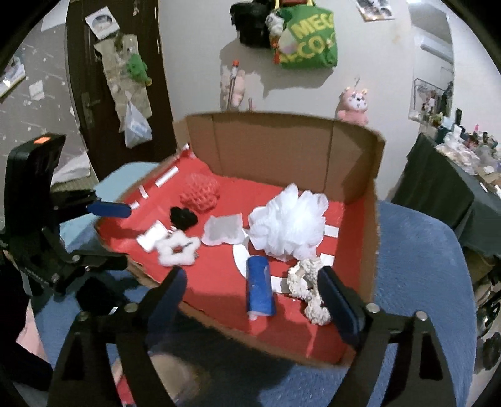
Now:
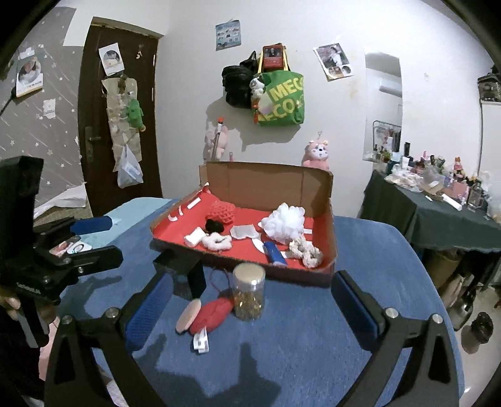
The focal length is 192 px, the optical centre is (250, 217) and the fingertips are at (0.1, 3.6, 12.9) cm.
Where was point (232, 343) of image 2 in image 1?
out of view
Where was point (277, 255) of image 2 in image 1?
[262, 293]
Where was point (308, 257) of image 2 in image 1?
[316, 305]
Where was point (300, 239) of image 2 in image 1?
[309, 262]
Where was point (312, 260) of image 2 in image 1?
[323, 312]
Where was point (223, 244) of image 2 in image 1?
[181, 258]
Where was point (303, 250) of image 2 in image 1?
[311, 285]
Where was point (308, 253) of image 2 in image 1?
[318, 298]
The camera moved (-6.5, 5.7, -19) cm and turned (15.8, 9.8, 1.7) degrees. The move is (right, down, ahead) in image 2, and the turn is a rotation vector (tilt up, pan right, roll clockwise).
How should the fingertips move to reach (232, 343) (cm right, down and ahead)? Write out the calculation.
In image 1: out of view, so can't triangulate
Depth ≈ 20.9 cm
Right of the camera ≈ -2.4 cm
Down from the camera ≈ 16.4 cm
From the fingertips = (right, down, depth) - fingertips = (-2.4, 16.4, 20.9) - (0.1, 3.6, 12.9) = (-2.5, 12.8, 8.0) cm
Between the fingers? no
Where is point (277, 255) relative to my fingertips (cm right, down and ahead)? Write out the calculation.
In image 1: (262, 293)
Lens distortion: small
Corrected for the turn = (262, 293) rotated by (-15.8, -9.8, -1.7) degrees = (232, 364)
Shift in y = 364 - 255 = 109 px
Pixels from centre = 364 - 217 = 147 px
Depth = (focal length * move down - pixels from centre * move ahead) / shift = (192 * 5.7 - 147 * (-19)) / 109 = (1094.4 - (-2793)) / 109 = 3887.4 / 109 = 35.7 cm
Right of the camera ≈ 5.1 cm
Down from the camera ≈ 7.2 cm
From the fingertips = (right, down, depth) - fingertips = (5.1, 7.2, 35.7) - (0.1, 3.6, 12.9) = (5.0, 3.6, 22.8) cm
Between the fingers? no
